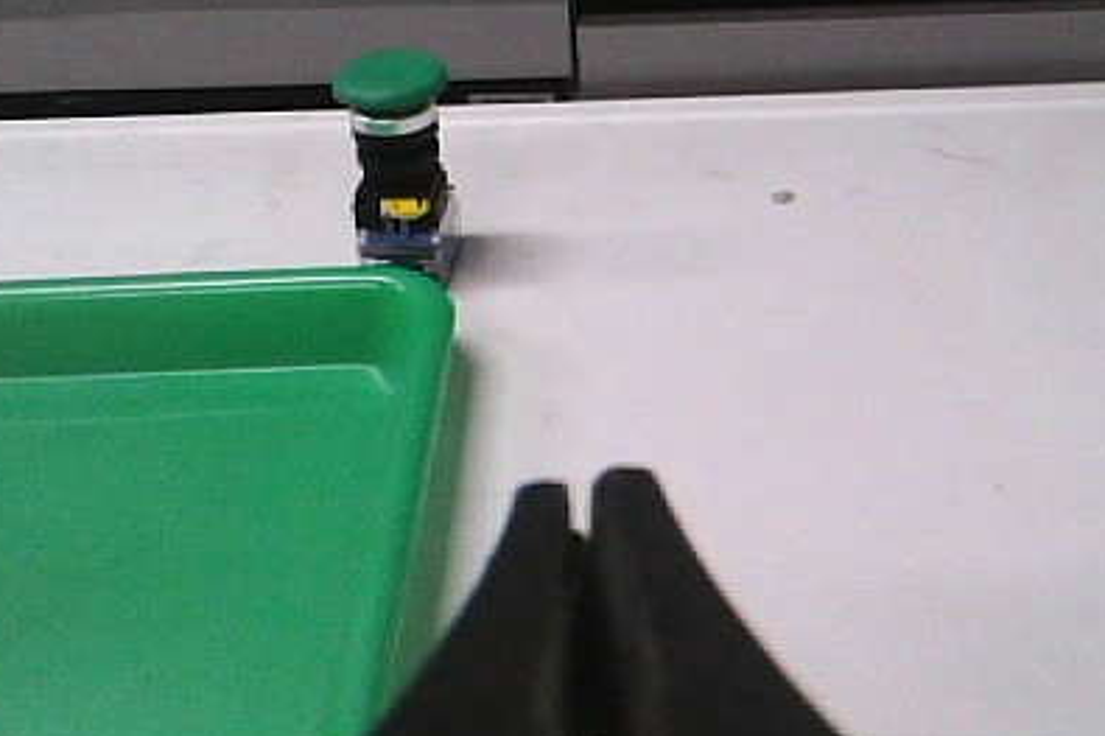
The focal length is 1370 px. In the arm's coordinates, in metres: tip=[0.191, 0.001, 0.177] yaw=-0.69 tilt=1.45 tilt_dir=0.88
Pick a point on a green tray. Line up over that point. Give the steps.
Green tray: at (54, 558)
Going straight down, the gripper lands: below the picture
Gap right in the picture ≈ -0.154 m
Gap up in the picture ≈ 0.198 m
Picture right, in the arm's axes = (cos(yaw), sin(yaw)) = (cos(-0.69), sin(-0.69)) = (0.771, -0.637)
Picture up, in the arm's axes = (-sin(yaw), cos(yaw)) = (0.637, 0.771)
Move = gap right × picture right + gap up × picture up = -0.154 × (0.771, -0.637) + 0.198 × (0.637, 0.771) = (0.007, 0.251) m
New position = tip + move = (0.191, 0.001) + (0.007, 0.251) = (0.198, 0.252) m
Length of the move = √(0.007² + 0.251²) = 0.251 m
Already lined up (within 0.02 m)? 0.251 ≥ 0.02, so no
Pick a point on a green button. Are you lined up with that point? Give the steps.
Green button: at (381, 82)
Going straight down, the gripper lands: below the picture
Gap right in the picture ≈ -0.073 m
Gap up in the picture ≈ 0.329 m
Picture right, in the arm's axes = (cos(yaw), sin(yaw)) = (cos(-0.69), sin(-0.69)) = (0.771, -0.637)
Picture up, in the arm's axes = (-sin(yaw), cos(yaw)) = (0.637, 0.771)
Move = gap right × picture right + gap up × picture up = -0.073 × (0.771, -0.637) + 0.329 × (0.637, 0.771) = (0.153, 0.300) m
New position = tip + move = (0.191, 0.001) + (0.153, 0.300) = (0.344, 0.301) m
Length of the move = √(0.153² + 0.300²) = 0.337 m
Lined up (within 0.02 m)? 0.337 ≥ 0.02, so no
